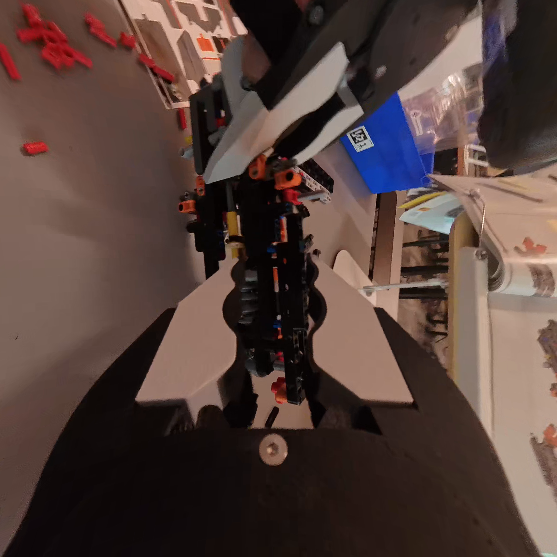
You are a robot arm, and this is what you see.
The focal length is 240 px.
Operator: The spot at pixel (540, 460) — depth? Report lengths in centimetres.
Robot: 24.1
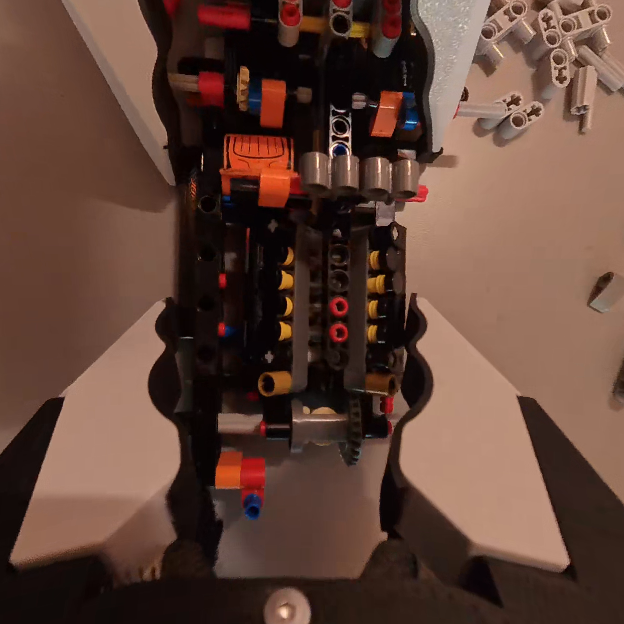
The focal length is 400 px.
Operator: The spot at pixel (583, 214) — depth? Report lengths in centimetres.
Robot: 17.7
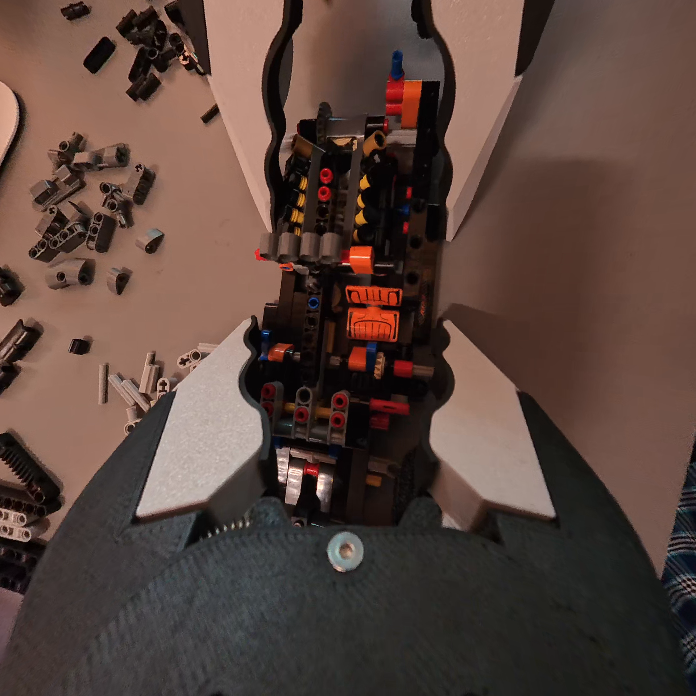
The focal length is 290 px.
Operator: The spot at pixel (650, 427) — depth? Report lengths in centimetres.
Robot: 13.5
